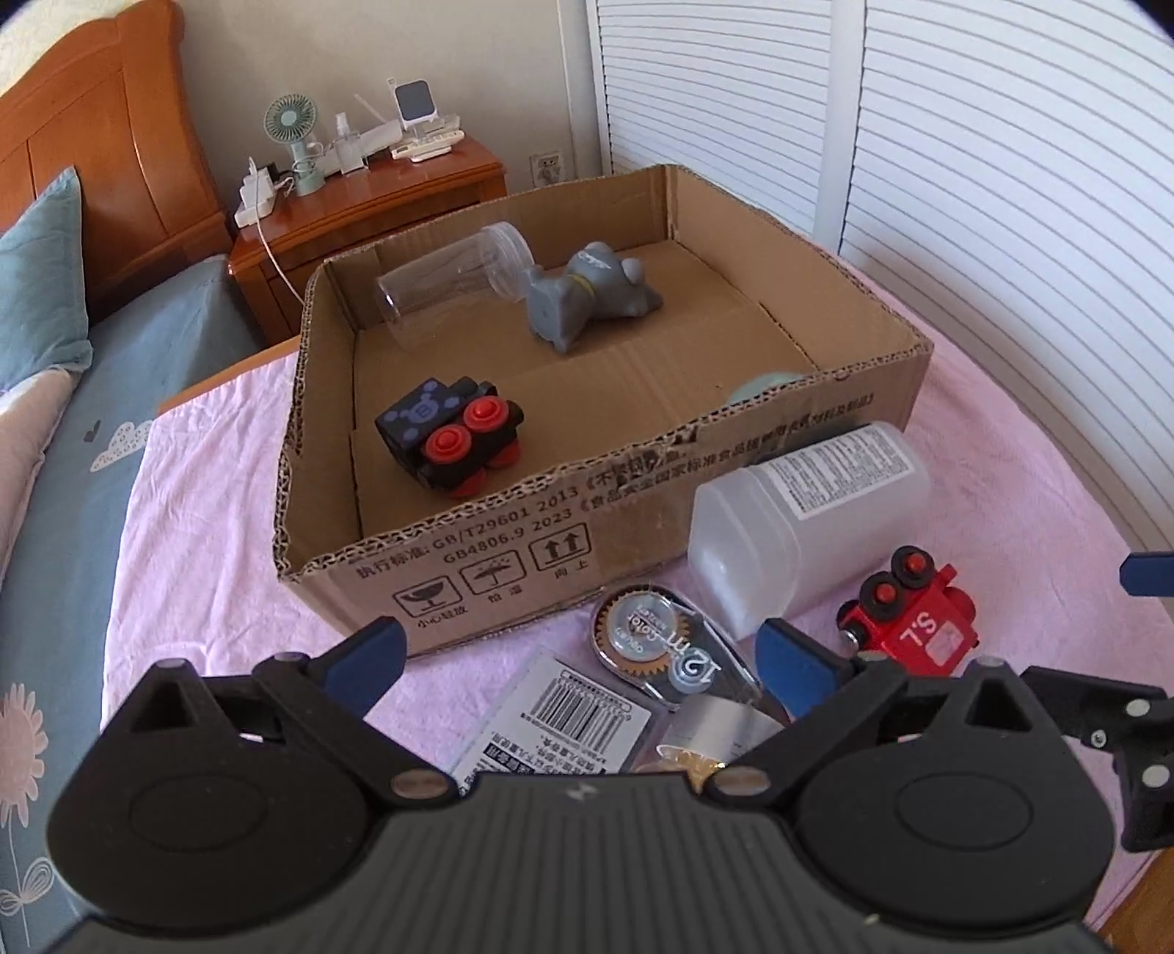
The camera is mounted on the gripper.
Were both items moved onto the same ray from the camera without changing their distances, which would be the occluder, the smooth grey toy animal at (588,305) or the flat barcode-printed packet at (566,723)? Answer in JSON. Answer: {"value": "the flat barcode-printed packet"}
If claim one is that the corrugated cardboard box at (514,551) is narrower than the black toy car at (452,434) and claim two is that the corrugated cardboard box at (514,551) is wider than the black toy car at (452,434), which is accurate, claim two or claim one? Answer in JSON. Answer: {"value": "claim two"}
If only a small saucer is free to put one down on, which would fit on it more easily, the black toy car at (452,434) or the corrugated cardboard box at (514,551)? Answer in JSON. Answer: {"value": "the black toy car"}
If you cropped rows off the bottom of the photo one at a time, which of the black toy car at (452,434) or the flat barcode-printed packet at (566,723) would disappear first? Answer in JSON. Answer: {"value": "the flat barcode-printed packet"}
